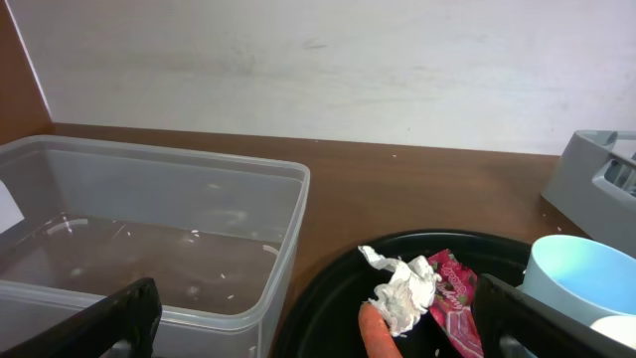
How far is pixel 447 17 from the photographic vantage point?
20.34 inches

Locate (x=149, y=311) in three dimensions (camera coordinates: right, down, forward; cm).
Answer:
(-4.7, 3.7, 8.9)

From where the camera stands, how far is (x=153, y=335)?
0.092 m

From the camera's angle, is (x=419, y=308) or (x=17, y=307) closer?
(x=17, y=307)

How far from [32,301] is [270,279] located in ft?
0.453

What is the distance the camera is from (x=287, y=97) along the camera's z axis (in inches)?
23.45

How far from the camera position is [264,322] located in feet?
0.621

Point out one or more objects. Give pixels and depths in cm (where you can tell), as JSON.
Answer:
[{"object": "paper ball", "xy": [403, 292], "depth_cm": 28.3}, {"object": "clear tub", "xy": [149, 239]}]

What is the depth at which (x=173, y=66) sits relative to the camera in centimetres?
57.7

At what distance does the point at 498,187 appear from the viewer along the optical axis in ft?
1.668

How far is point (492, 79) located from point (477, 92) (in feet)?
0.104

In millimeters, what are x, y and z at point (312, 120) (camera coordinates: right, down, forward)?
(-10, -112, 615)

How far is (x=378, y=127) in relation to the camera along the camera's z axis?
24.18 inches

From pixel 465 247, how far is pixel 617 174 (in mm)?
216

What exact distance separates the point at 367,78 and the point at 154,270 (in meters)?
0.445

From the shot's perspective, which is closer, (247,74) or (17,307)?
(17,307)

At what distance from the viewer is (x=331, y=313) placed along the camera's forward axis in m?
0.289

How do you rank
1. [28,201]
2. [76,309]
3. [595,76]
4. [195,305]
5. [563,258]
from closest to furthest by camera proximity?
[76,309]
[563,258]
[195,305]
[28,201]
[595,76]
